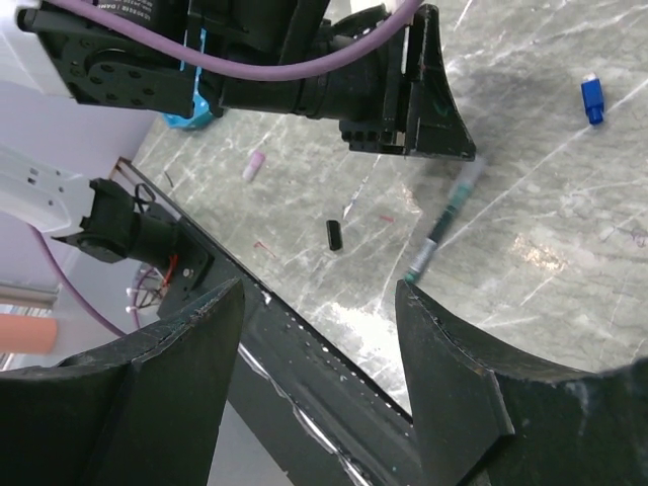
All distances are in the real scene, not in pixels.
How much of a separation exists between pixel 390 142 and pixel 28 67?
21.4 cm

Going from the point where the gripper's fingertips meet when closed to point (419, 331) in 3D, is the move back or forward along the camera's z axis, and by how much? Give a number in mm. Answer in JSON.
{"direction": "back", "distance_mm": 43}

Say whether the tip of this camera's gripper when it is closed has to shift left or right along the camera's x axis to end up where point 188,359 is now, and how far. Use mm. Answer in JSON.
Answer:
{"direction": "left", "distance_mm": 28}

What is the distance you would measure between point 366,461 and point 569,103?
33.4cm

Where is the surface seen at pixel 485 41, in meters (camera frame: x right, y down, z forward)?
(0.147, -0.191, 0.378)

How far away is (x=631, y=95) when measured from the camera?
29.3cm

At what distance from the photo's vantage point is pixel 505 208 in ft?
1.059

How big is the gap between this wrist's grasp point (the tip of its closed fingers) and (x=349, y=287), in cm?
24.0

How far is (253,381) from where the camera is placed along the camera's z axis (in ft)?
1.366

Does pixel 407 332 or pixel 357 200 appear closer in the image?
pixel 407 332

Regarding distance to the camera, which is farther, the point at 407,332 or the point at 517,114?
the point at 517,114

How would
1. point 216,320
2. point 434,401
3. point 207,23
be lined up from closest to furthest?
point 434,401, point 216,320, point 207,23

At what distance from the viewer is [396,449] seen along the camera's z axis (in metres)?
0.315

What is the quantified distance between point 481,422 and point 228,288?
0.090 m

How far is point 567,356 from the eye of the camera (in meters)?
0.271

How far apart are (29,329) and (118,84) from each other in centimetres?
64.8

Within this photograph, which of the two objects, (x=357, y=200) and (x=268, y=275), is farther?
(x=268, y=275)

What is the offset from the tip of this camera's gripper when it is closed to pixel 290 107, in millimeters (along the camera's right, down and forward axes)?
(-22, -106, 111)

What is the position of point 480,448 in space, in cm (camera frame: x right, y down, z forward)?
(2.4, 3.3, 6.3)

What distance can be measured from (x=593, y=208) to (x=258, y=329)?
331mm

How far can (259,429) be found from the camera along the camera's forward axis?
394 mm

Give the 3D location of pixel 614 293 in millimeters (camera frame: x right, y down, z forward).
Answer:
(191, 35, 266)

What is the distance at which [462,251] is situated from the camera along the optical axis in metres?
0.333

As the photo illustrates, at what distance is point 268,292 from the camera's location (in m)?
0.447

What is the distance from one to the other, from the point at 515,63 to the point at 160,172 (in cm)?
55.0

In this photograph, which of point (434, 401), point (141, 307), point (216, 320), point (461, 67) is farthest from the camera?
point (141, 307)

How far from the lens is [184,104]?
0.235m
